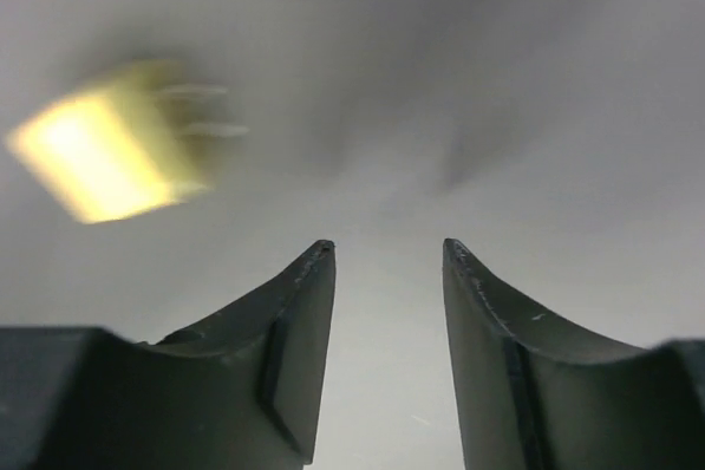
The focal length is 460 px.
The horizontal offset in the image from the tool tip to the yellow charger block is 0.09 m left.
